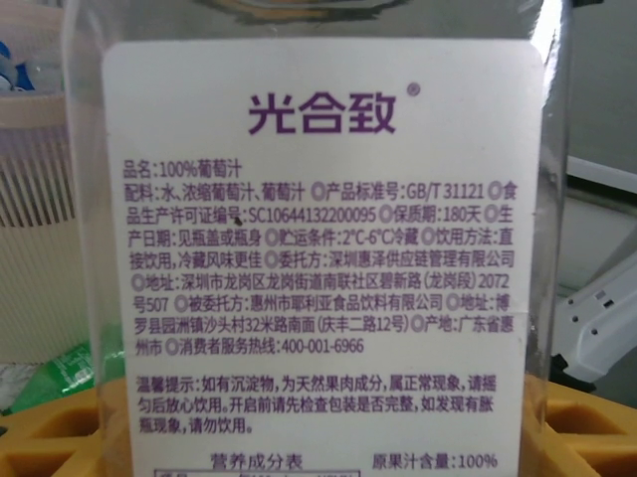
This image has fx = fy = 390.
Tell me the distance from the viewpoint to the surface at 621,166. No need to be exact. -> 61 cm.
Which one is closer up, the surface at 253,44 or the surface at 611,339? -> The surface at 253,44.
Is the gap between the camera and the surface at 355,373 smaller than 8.7 cm? -> Yep.
From the camera, how far is the surface at 592,419? No need to be exact. -> 7 cm.
Length of the straight line joining the surface at 253,44 and the surface at 611,339? No need to be exact. -> 39 cm.
The surface at 337,74 is how far from the camera? No need to be exact. -> 5 cm.
